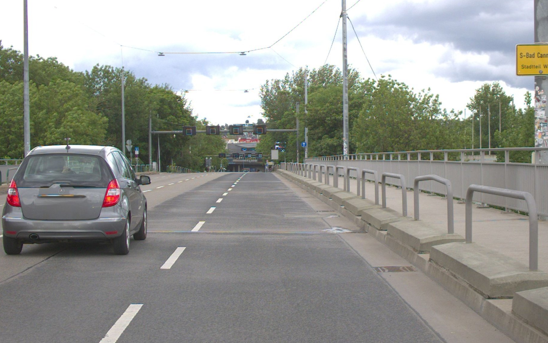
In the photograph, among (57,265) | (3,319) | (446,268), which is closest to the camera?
(3,319)

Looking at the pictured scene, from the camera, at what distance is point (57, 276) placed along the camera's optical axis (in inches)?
473

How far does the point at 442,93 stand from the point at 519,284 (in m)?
56.9

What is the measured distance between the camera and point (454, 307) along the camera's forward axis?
32.3 ft

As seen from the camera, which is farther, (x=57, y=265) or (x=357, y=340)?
(x=57, y=265)

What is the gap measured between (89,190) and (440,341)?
659cm

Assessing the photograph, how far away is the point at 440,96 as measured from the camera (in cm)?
6501

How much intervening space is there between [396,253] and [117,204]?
4105mm

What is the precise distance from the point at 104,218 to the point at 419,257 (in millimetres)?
4193

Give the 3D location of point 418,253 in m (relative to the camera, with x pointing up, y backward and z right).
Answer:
(-1.10, -13.90, 1.95)

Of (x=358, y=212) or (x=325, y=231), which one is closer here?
(x=325, y=231)

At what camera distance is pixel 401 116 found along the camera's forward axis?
60772 millimetres

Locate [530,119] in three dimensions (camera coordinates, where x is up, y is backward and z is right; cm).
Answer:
(323, -6482, 1610)

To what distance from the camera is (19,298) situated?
10308 mm

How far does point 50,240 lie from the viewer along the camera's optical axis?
13499 mm

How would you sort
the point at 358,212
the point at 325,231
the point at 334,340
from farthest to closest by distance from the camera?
the point at 358,212 → the point at 325,231 → the point at 334,340

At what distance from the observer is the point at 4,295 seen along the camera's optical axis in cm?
1045

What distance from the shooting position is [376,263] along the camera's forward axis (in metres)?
13.7

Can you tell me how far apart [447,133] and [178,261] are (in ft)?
160

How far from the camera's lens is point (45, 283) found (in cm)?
1133

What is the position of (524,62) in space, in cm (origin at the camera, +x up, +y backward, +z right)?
(204, -1932, 469)

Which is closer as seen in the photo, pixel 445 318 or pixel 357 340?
pixel 357 340

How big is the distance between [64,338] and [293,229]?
11587mm
